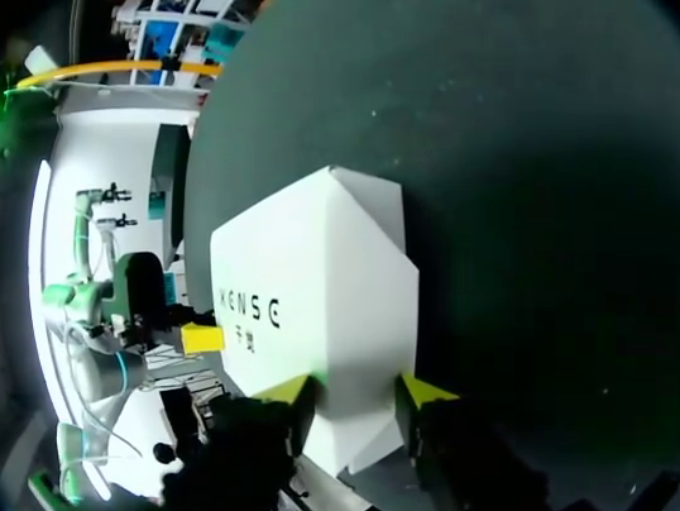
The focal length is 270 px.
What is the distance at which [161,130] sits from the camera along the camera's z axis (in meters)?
1.069

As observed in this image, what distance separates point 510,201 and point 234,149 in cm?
33.9

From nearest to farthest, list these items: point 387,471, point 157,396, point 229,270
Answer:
1. point 387,471
2. point 229,270
3. point 157,396

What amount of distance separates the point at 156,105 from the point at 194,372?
3.016 m

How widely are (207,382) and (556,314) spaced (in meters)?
2.443

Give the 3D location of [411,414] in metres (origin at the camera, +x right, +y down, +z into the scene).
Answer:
(0.024, 0.053, 0.075)

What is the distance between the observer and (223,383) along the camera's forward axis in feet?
1.451

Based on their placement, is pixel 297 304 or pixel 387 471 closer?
pixel 297 304

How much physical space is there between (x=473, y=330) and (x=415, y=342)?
26mm

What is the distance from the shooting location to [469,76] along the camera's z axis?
0.295 feet

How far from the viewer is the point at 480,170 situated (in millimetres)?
92

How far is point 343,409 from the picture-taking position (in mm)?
95

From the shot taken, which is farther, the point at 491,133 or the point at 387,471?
the point at 387,471

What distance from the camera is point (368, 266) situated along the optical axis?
0.325 feet

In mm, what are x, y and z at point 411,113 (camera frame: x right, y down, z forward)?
(35, -72, 116)

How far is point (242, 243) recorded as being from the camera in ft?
0.533

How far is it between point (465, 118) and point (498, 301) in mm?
79

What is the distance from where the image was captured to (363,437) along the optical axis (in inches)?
3.89

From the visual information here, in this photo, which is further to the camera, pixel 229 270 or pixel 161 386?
pixel 161 386

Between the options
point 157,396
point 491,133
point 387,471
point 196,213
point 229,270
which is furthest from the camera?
point 157,396

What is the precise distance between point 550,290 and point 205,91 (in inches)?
149.21

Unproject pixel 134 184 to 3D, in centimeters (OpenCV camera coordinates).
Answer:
(-242.7, -89.3, 235.3)

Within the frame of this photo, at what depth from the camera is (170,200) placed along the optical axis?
3.973 feet
